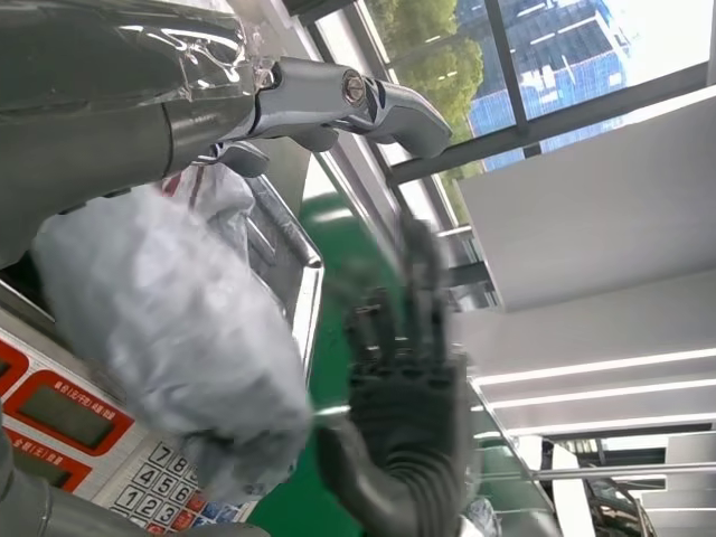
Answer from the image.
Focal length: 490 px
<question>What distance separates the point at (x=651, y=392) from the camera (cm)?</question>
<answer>300.5 centimetres.</answer>
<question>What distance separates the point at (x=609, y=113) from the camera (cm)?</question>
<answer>268.6 centimetres.</answer>
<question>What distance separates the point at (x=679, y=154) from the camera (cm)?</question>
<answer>266.2 centimetres.</answer>
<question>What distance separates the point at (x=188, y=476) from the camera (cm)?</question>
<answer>30.9 centimetres.</answer>
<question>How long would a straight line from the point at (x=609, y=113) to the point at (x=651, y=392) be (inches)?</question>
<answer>64.6 inches.</answer>
